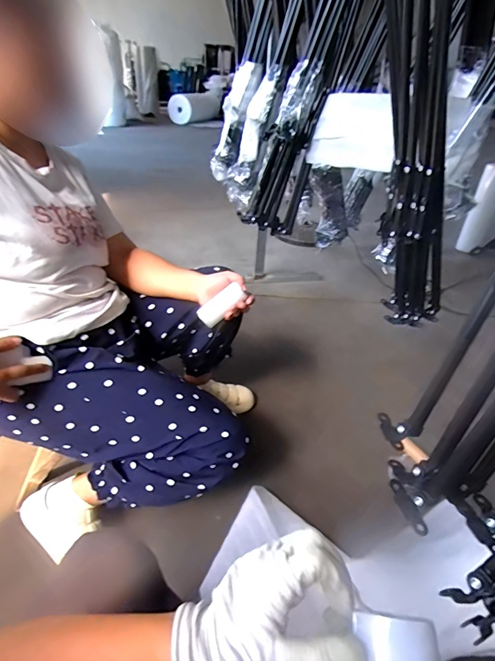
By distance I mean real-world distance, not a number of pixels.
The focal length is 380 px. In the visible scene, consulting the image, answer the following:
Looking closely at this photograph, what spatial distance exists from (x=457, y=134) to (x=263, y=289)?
122.8 cm

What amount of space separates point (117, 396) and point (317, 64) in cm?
62.4

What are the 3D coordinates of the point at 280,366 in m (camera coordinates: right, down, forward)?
(0.122, 0.133, 1.426)

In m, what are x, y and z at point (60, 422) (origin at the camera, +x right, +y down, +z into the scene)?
(-0.332, 0.164, 0.679)

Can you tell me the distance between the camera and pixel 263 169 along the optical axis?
633 mm

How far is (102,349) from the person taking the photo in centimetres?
71.4

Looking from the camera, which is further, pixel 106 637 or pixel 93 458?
pixel 93 458

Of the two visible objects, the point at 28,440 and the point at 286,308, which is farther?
the point at 286,308

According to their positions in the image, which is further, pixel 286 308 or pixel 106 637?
pixel 286 308

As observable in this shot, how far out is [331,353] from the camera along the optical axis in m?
1.409

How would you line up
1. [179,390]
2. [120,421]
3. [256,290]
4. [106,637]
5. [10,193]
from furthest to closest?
1. [256,290]
2. [179,390]
3. [120,421]
4. [10,193]
5. [106,637]

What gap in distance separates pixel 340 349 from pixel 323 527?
0.650 metres

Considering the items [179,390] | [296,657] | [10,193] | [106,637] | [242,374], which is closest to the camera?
[296,657]

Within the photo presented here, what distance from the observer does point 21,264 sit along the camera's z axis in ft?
2.053

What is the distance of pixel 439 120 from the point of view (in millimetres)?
446

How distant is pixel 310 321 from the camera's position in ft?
4.831

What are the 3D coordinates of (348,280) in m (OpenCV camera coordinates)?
(0.548, -0.272, 2.079)

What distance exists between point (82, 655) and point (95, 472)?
521mm

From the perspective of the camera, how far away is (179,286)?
0.846 m

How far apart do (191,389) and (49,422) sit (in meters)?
0.265

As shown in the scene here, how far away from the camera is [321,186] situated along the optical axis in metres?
0.808

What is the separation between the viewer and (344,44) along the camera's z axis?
56.6 cm

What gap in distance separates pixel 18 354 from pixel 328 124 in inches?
24.77
